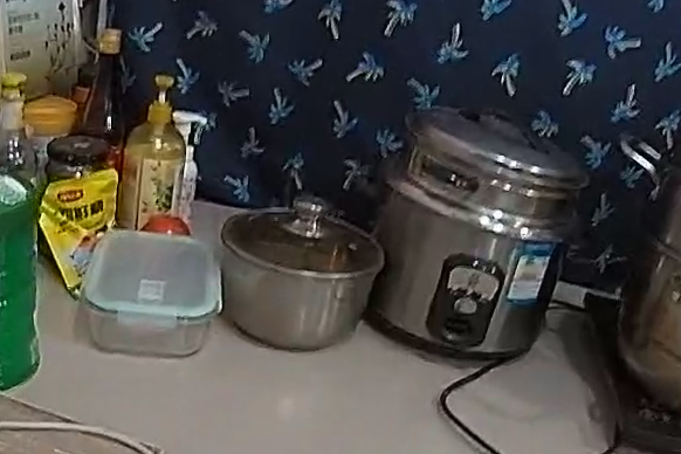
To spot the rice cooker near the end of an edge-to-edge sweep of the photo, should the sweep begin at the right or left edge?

Left

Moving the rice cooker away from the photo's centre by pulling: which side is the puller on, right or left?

Right

